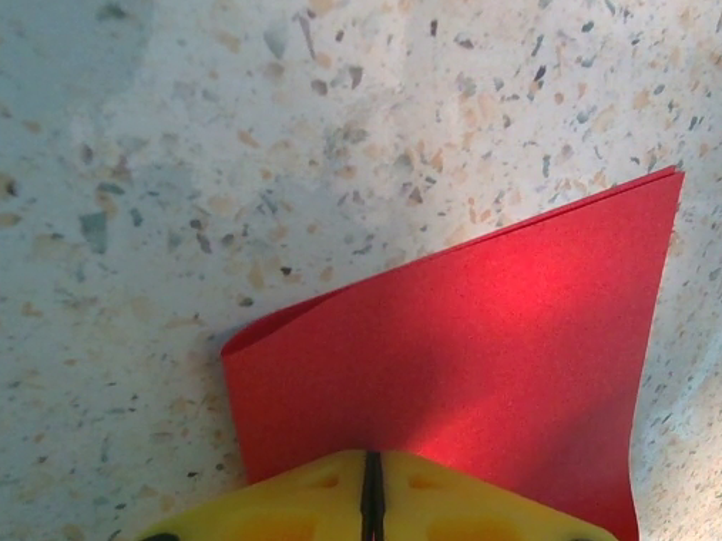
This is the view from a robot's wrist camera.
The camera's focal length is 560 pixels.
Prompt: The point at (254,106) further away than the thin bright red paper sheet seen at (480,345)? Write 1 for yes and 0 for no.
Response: 0

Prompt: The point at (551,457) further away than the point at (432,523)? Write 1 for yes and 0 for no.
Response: 1

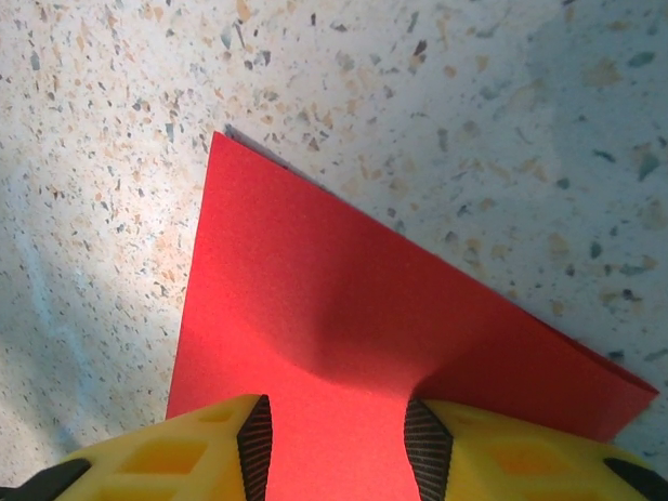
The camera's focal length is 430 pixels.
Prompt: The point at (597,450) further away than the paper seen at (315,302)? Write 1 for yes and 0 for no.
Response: 0

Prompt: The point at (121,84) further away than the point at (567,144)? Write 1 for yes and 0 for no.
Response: 1

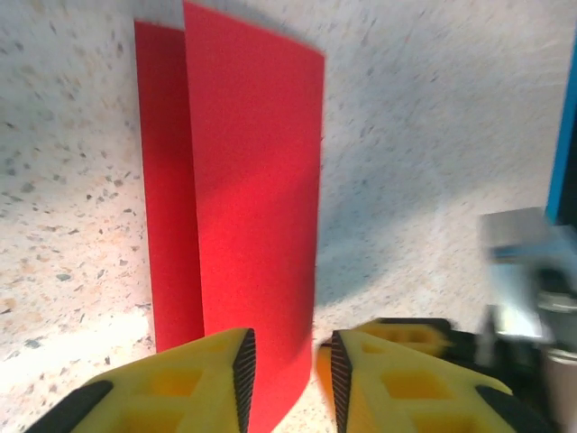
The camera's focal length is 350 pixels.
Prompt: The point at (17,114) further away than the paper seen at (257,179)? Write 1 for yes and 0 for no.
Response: 0

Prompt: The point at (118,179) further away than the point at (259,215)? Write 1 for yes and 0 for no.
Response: 0

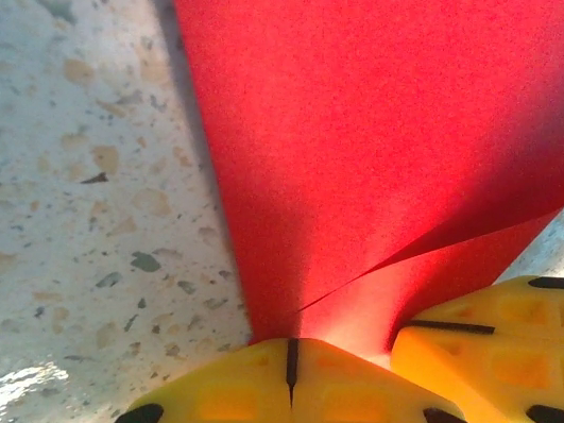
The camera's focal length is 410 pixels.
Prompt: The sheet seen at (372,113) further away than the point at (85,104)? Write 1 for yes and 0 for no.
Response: 1

